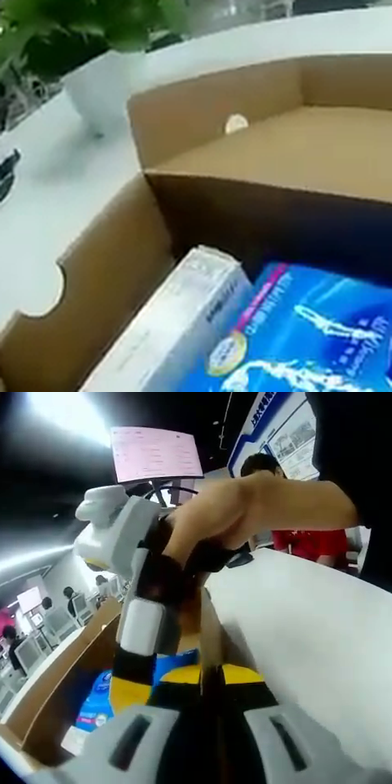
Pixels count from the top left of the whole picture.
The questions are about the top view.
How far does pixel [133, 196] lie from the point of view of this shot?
18.5 centimeters

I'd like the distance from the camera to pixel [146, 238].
19.0 centimeters

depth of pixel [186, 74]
74.8 centimeters

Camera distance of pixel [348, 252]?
12.1 centimeters

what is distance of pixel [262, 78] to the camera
24.5 centimeters

